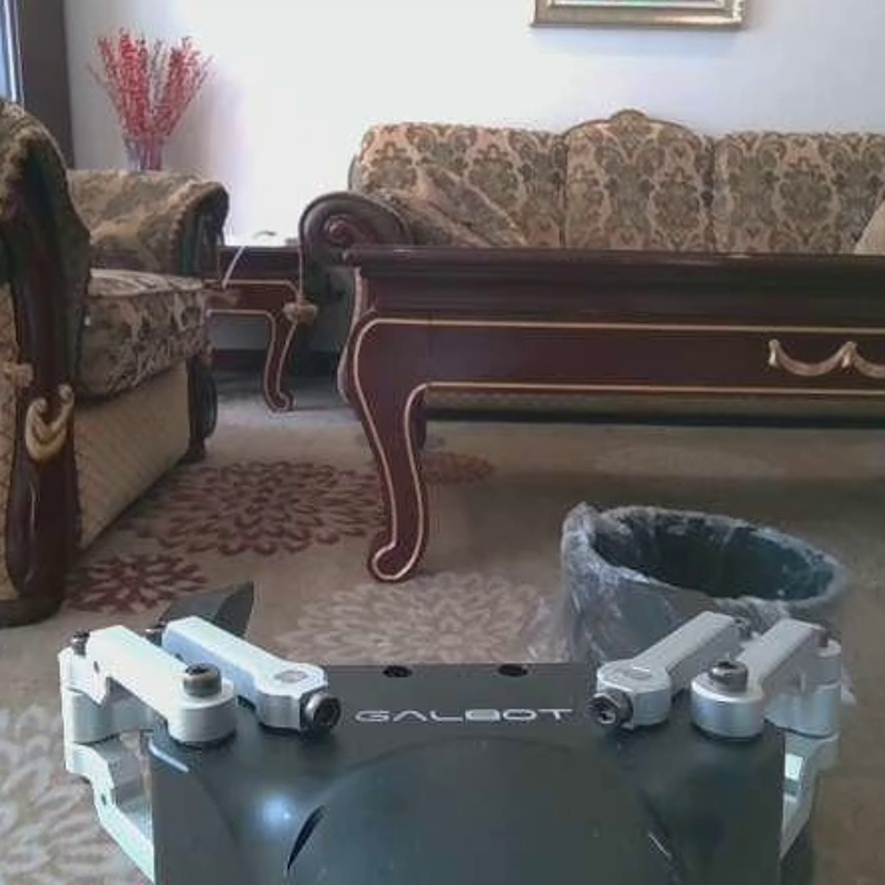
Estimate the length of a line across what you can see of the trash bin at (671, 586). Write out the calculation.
Actual size ≈ 20.6 cm
Opposite edges: (563, 583), (843, 591)
Apparent size = sqrt((843 - 563)^2 + (591 - 583)^2) = 280 px
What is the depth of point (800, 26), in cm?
294.3
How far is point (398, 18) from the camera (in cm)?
296.7
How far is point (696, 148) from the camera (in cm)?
279.4
